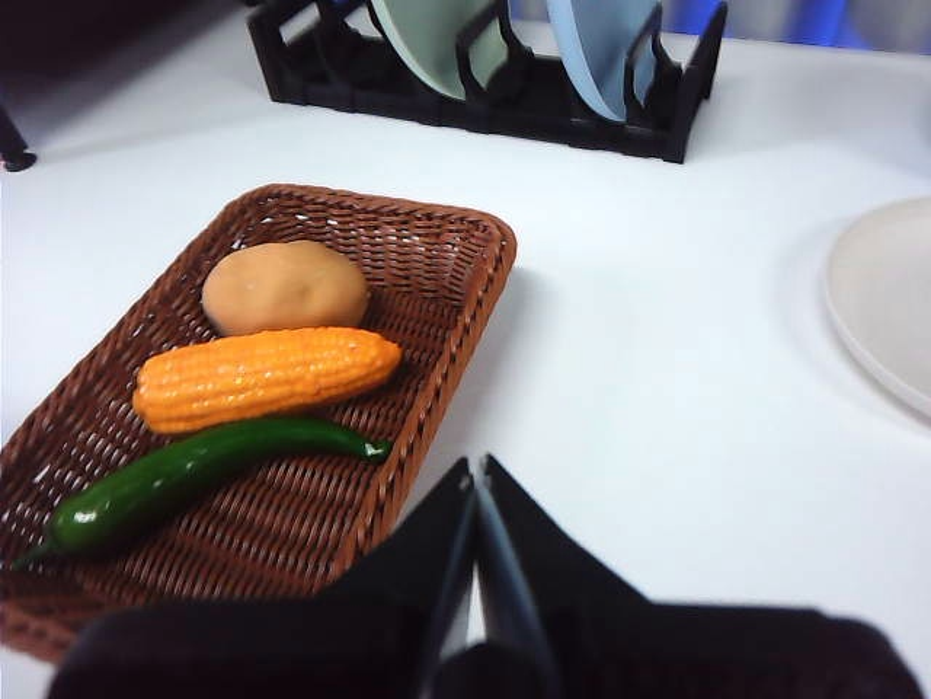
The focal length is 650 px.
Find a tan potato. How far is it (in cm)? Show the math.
Pixel: (284, 286)
Endpoints: (202, 293), (365, 280)
Apparent size = sqrt((365 - 202)**2 + (293 - 280)**2) = 164 px
True size ~ 9.0 cm
Distance = focal length * true size / apparent size = 650 * 9.0 / 164 = 35.7 cm
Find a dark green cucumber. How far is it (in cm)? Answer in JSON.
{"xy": [191, 472], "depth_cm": 32.2}
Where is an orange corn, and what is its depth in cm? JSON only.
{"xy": [266, 376], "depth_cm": 34.1}
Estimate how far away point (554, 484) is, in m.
0.352
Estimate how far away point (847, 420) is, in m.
0.362
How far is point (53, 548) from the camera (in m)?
0.309
